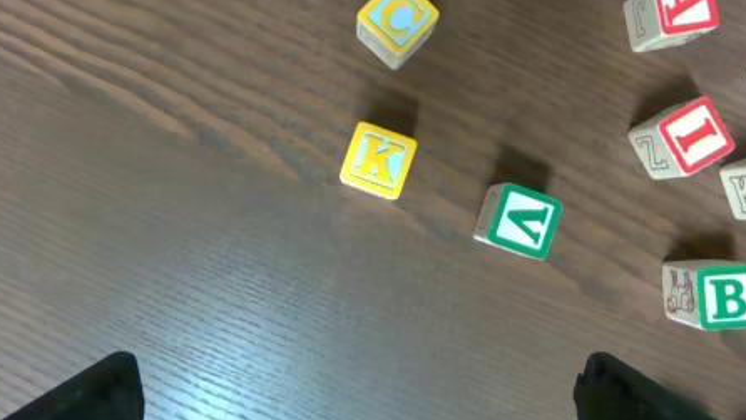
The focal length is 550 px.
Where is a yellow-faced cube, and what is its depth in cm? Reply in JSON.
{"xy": [382, 149], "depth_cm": 26.0}
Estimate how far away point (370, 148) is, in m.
0.260
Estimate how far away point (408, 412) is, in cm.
28.6
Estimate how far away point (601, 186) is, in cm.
29.0
